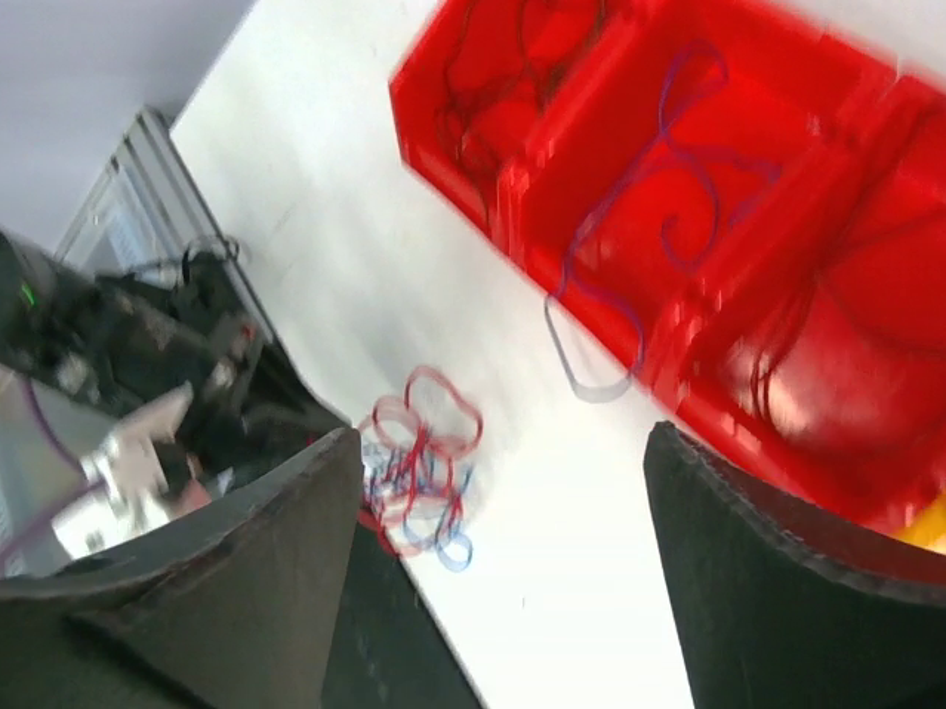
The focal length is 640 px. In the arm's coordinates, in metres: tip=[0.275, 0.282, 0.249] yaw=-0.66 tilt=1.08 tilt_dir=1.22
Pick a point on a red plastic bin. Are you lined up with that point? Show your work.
Red plastic bin: pixel (940, 314)
Going straight down, the gripper lands at: (721, 436)
Offset right in the picture ≈ 0.105 m
Offset up in the picture ≈ 0.057 m
Picture right, in the arm's axes = (cos(yaw), sin(yaw)) = (cos(-0.66), sin(-0.66)) = (0.790, -0.613)
Picture up, in the arm's axes = (-sin(yaw), cos(yaw)) = (0.613, 0.790)
Move = offset right × picture right + offset up × picture up = 0.105 × (0.790, -0.613) + 0.057 × (0.613, 0.790) = (0.118, -0.019) m
Goal = tip + move = (0.275, 0.282) + (0.118, -0.019) = (0.393, 0.263) m
Distance to move = √(0.118² + (-0.019)²) = 0.120 m
Lined up (within 0.02 m)? 0.120 ≥ 0.02, so no
